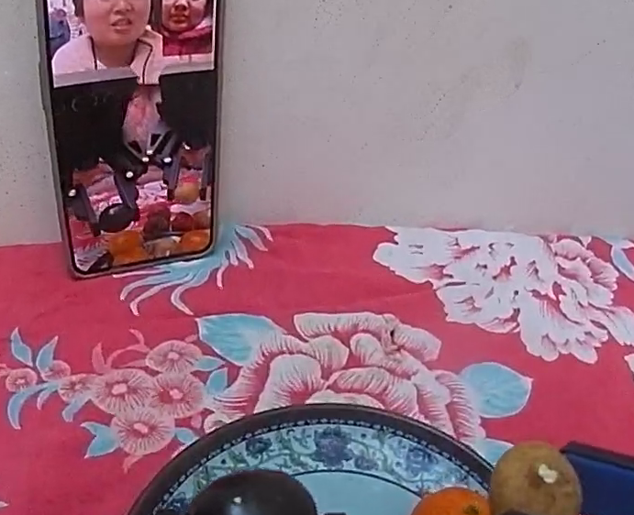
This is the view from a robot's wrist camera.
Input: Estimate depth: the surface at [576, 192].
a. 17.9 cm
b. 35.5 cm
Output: b
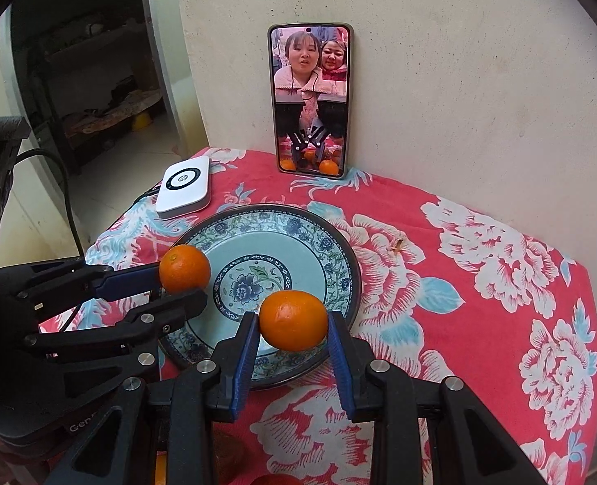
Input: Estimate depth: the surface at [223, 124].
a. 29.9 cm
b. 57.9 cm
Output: a
